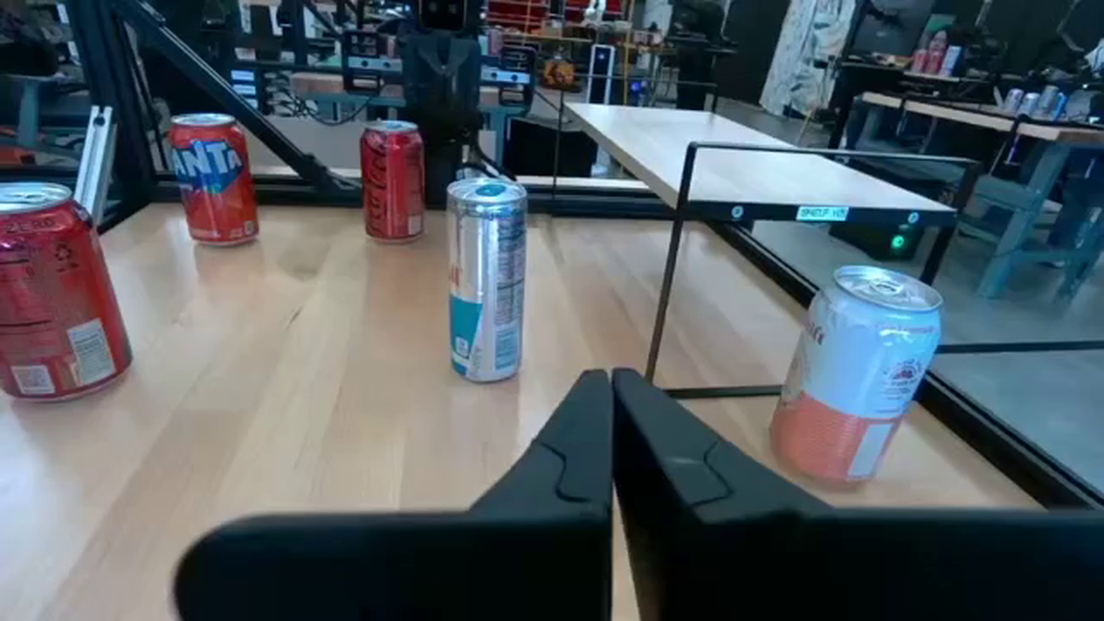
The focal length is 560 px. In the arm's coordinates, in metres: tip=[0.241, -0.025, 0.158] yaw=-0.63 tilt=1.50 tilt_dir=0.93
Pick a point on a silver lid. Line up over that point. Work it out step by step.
Silver lid: at (890, 290)
Going straight down, the gripper lands: below the picture
Gap right in the picture ≈ 0.175 m
Gap up in the picture ≈ 0.184 m
Picture right, in the arm's axes = (cos(yaw), sin(yaw)) = (cos(-0.63), sin(-0.63)) = (0.808, -0.589)
Picture up, in the arm's axes = (-sin(yaw), cos(yaw)) = (0.589, 0.808)
Move = gap right · picture right + gap up · picture up = 0.175 · (0.808, -0.589) + 0.184 · (0.589, 0.808) = (0.250, 0.046) m
Goal = tip + move = (0.241, -0.025) + (0.250, 0.046) = (0.491, 0.021) m
Distance to move = √(0.250² + 0.046²) = 0.254 m
Lined up before the move (within 0.02 m)? 0.254 ≥ 0.02, so no
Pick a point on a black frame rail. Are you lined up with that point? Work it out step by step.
Black frame rail: at (692, 209)
Going straight down, the gripper lands: below the picture
Gap right in the picture ≈ 0.077 m
Gap up in the picture ≈ 0.244 m
Picture right, in the arm's axes = (cos(yaw), sin(yaw)) = (cos(-0.63), sin(-0.63)) = (0.808, -0.589)
Picture up, in the arm's axes = (-sin(yaw), cos(yaw)) = (0.589, 0.808)
Move = gap right · picture right + gap up · picture up = 0.077 · (0.808, -0.589) + 0.244 · (0.589, 0.808) = (0.206, 0.152) m
Goal = tip + move = (0.241, -0.025) + (0.206, 0.152) = (0.447, 0.127) m
Distance to move = √(0.206² + 0.152²) = 0.256 m
Lined up (within 0.02 m)? 0.256 ≥ 0.02, so no
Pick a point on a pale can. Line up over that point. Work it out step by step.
Pale can: at (868, 342)
Going straight down, the gripper lands: below the picture
Gap right in the picture ≈ 0.160 m
Gap up in the picture ≈ 0.166 m
Picture right, in the arm's axes = (cos(yaw), sin(yaw)) = (cos(-0.63), sin(-0.63)) = (0.808, -0.589)
Picture up, in the arm's axes = (-sin(yaw), cos(yaw)) = (0.589, 0.808)
Move = gap right · picture right + gap up · picture up = 0.160 · (0.808, -0.589) + 0.166 · (0.589, 0.808) = (0.227, 0.040) m
Goal = tip + move = (0.241, -0.025) + (0.227, 0.040) = (0.468, 0.015) m
Distance to move = √(0.227² + 0.040²) = 0.230 m
Lined up before the move (within 0.02 m)? 0.230 ≥ 0.02, so no
